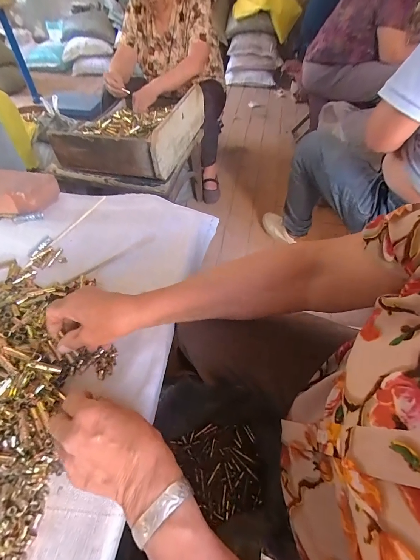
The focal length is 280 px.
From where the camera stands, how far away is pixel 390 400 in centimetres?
19.0

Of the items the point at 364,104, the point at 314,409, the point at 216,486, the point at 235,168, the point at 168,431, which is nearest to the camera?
the point at 314,409

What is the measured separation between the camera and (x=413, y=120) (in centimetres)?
59.8

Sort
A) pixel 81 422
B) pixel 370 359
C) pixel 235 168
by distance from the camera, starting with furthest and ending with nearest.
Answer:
pixel 235 168, pixel 81 422, pixel 370 359

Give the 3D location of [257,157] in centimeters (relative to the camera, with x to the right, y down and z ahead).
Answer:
(25.6, -66.7, 150.5)

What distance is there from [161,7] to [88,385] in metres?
1.358

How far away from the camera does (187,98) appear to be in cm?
90.3

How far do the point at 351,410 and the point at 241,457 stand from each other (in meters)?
0.389

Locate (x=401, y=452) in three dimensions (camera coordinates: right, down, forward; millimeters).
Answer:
(114, 103, 165)

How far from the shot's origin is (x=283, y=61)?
6.990 ft

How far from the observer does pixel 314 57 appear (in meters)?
1.412

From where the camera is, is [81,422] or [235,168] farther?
[235,168]

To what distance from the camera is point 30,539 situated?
0.263m

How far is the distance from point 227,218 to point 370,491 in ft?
4.309

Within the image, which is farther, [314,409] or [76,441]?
[314,409]

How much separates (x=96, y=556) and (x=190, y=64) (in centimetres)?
138.7

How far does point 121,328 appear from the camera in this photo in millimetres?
315

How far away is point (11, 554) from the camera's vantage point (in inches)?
10.00

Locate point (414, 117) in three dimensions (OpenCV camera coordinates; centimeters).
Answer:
(43.9, -34.9, 59.5)

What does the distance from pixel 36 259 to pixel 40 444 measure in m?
0.310

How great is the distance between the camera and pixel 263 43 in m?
2.128

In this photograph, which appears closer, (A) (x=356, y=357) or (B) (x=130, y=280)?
(A) (x=356, y=357)

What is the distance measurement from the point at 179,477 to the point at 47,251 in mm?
431
